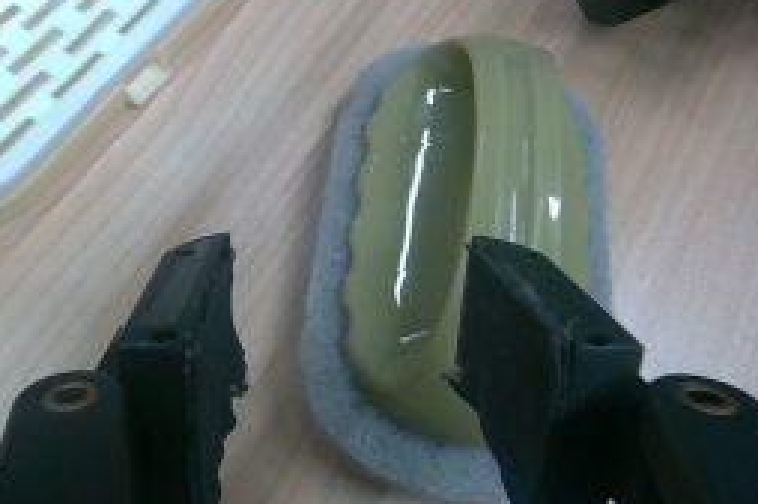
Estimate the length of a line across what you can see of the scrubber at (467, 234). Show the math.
Physical size ≈ 11.5 cm
Edges: (427, 494), (497, 40)
Apparent size = √((497 - 427)² + (494 - 40)²) = 459 px
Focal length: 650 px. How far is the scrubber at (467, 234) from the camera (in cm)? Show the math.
Distance from the camera = focal length · physical size / apparent size = 650 · 11.5 / 459 = 16.3 cm
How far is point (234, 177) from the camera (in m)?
0.204
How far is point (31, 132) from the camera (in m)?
0.191
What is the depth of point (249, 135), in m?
0.210
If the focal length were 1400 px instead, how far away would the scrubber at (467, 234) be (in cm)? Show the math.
Distance from the camera = focal length · physical size / apparent size = 1400 · 11.5 / 459 = 35.1 cm
